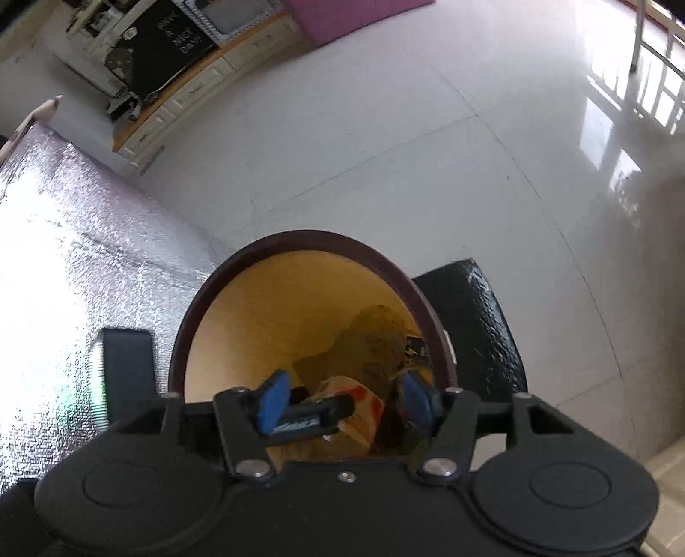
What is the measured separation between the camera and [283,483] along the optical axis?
53mm

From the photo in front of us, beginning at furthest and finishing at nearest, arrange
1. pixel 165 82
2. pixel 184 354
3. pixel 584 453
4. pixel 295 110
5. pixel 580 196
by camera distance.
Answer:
pixel 165 82
pixel 295 110
pixel 580 196
pixel 184 354
pixel 584 453

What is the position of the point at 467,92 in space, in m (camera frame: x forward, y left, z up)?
(0.813, -0.365, 0.645)

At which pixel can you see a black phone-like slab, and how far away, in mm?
(126, 369), 282 mm

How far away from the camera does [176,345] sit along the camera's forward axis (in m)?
0.253

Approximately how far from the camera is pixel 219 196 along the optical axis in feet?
3.703

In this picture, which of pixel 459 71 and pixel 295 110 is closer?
pixel 459 71

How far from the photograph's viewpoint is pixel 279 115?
1.136 metres

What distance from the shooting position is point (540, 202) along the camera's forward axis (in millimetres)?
644

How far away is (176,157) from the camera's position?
1449 mm

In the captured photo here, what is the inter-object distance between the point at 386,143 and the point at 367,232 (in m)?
0.305

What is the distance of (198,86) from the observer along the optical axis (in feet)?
4.564

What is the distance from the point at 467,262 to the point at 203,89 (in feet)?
6.024

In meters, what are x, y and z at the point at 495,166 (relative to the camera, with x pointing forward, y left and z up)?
(0.715, -0.367, 0.334)

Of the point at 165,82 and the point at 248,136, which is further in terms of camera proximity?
the point at 165,82

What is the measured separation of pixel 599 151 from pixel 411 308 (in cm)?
87.0

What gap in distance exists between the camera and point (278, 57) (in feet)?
4.445

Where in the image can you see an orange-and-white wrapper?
[360,407]

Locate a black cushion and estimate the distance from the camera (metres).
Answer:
(480, 321), 0.421 metres

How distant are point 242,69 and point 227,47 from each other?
7.10 inches
